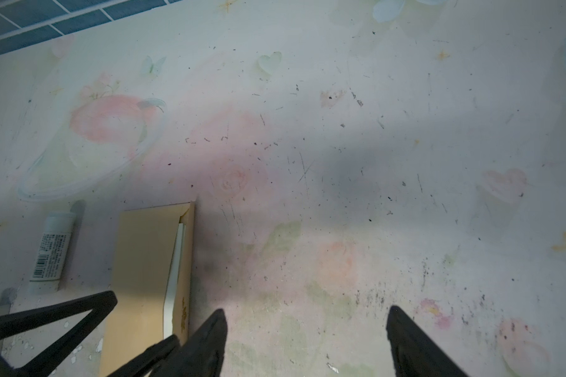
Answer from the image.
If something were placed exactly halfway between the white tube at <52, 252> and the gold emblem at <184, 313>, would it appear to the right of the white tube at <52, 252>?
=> yes
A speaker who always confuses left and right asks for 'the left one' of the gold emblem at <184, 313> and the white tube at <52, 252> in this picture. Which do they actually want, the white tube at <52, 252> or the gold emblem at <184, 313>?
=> the gold emblem
